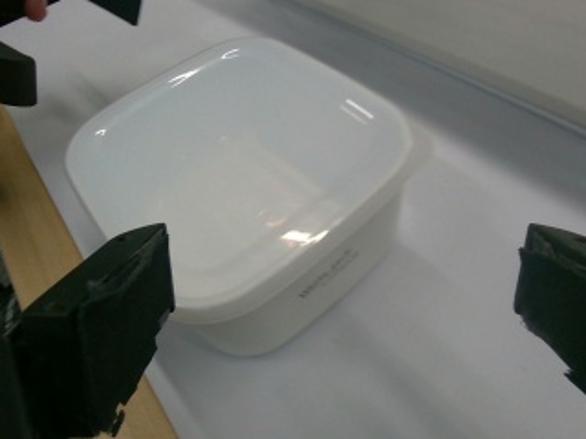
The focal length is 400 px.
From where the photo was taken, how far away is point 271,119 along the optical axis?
0.525ft

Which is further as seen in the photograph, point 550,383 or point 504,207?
point 504,207

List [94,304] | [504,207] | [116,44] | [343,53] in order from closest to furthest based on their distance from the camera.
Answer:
[94,304] → [504,207] → [343,53] → [116,44]

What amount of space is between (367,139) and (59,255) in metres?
0.188

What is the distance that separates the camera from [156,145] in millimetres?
162

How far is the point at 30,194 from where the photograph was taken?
0.267 m

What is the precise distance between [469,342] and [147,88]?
178 millimetres

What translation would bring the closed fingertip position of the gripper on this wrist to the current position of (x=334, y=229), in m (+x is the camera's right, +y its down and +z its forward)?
(0.000, -0.003, 0.014)

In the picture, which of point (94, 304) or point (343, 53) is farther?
point (343, 53)

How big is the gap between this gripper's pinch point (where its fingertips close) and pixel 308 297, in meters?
0.073

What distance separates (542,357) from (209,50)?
7.72 inches

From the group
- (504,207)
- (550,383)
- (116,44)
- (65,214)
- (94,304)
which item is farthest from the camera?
(116,44)

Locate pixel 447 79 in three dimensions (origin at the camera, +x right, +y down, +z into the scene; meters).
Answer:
(0.099, -0.090, 0.251)

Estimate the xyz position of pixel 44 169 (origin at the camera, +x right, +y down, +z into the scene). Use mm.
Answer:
(-163, -33, 268)

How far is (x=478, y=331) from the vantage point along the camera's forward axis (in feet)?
0.526

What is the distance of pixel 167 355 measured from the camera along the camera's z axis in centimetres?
18.1

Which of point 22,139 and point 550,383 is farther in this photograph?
point 22,139

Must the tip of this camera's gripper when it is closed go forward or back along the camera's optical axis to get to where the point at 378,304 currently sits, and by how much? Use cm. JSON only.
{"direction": "forward", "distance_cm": 6.4}

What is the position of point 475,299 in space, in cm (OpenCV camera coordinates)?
(7.9, 3.4, 16.8)

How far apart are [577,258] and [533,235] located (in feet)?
0.038

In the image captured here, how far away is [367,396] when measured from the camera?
0.511ft

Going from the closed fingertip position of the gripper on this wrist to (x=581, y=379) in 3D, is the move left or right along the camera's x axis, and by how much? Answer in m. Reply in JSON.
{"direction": "right", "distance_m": 0.042}

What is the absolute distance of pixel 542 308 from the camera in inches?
3.24

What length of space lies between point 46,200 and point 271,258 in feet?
0.668

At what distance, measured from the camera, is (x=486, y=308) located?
0.165 m

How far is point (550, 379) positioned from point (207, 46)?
0.315 m

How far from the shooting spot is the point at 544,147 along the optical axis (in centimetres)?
20.6
